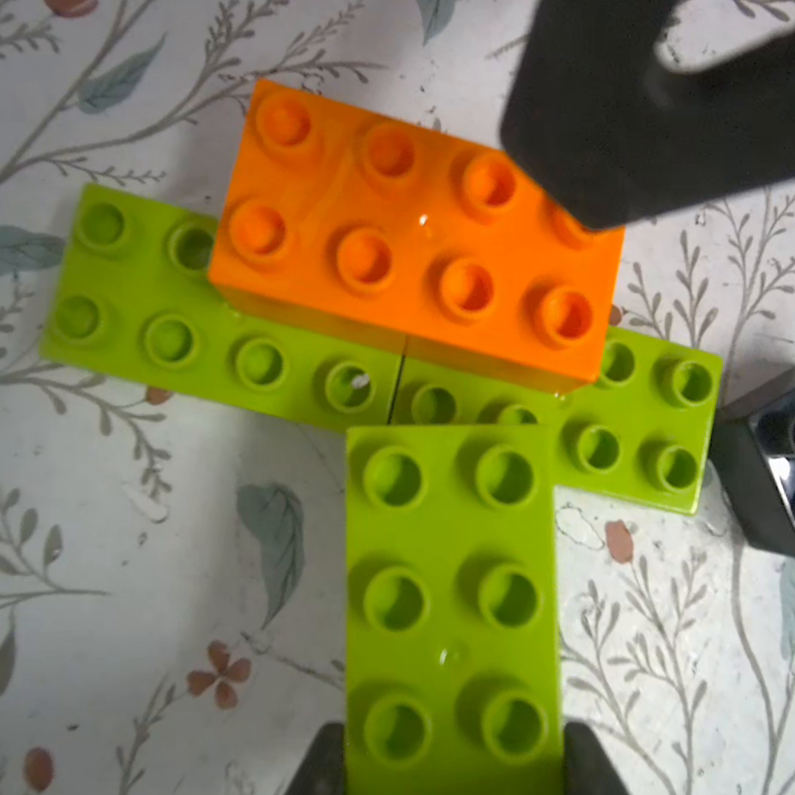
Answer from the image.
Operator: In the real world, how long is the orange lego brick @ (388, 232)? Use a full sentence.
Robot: From one end to the other, the orange lego brick @ (388, 232) is roughly 0.064 metres.
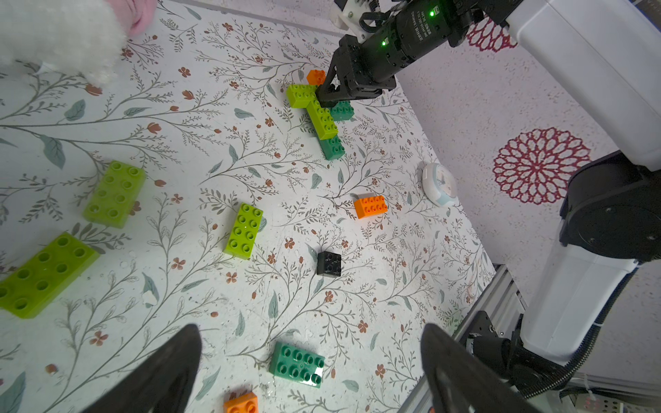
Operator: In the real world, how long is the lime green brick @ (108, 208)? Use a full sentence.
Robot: From one end to the other, the lime green brick @ (108, 208) is roughly 0.066 metres.
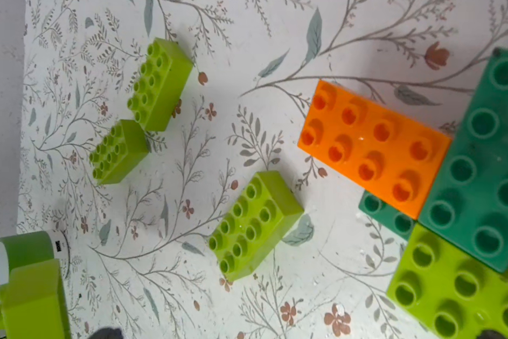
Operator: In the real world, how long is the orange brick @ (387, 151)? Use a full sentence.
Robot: From one end to the other, the orange brick @ (387, 151) is roughly 0.062 metres.
